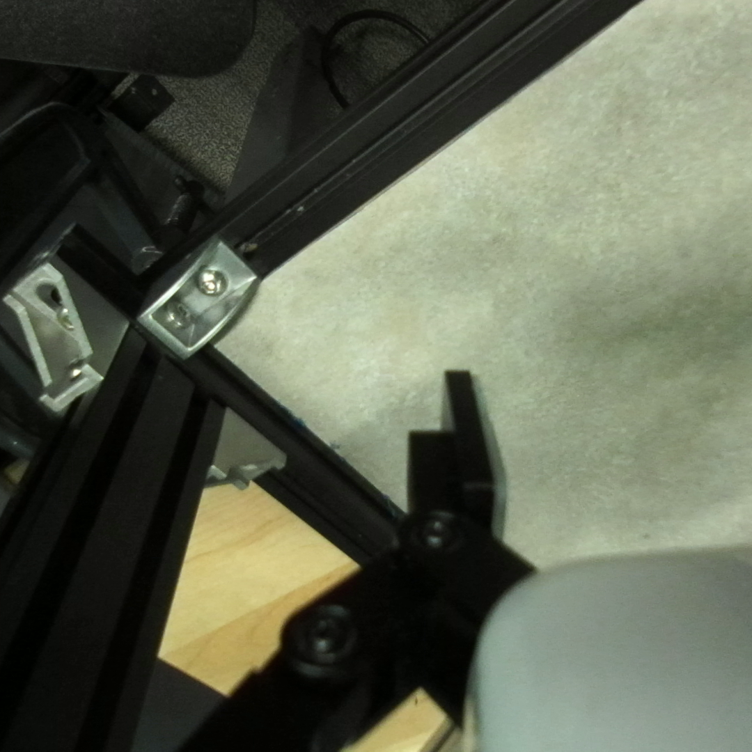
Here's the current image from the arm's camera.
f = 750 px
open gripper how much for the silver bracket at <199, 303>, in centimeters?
2.2 cm
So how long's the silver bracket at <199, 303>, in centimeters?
3.4 cm
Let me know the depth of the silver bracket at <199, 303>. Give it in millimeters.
226 mm
